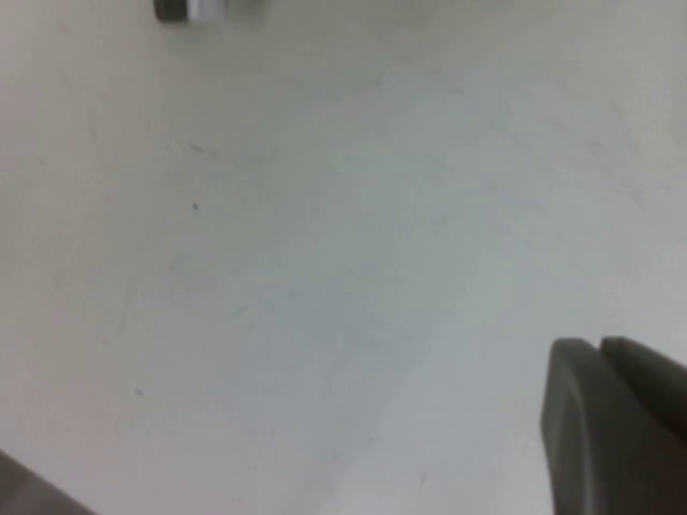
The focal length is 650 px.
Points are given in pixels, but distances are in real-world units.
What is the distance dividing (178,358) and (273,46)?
0.144 meters

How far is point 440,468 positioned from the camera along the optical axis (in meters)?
0.277

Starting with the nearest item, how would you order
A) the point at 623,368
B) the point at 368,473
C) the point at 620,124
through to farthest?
the point at 623,368 → the point at 620,124 → the point at 368,473

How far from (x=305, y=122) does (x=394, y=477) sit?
15.7 cm

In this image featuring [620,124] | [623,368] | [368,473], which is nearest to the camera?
[623,368]

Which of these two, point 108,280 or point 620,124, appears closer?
point 620,124

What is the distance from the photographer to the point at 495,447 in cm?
26.9

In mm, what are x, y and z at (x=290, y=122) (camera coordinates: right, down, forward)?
(-18, -58, 266)

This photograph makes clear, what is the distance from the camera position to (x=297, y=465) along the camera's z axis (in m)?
0.293

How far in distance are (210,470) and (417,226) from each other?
15.1 cm

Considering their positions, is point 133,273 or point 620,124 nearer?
point 620,124

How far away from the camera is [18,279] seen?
0.311 m

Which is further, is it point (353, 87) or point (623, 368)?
point (353, 87)

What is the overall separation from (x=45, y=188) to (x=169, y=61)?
3.31 inches

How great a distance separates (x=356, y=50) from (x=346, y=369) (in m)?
0.131

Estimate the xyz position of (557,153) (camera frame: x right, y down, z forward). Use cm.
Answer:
(8.3, -4.2, 24.4)

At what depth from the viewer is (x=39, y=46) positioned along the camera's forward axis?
286 mm

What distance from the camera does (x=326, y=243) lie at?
0.889ft

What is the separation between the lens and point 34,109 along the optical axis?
0.292 m

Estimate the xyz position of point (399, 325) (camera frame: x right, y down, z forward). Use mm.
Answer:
(27, 25, 270)

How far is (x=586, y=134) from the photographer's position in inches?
9.46

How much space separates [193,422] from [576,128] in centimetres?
20.7

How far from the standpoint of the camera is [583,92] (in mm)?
239
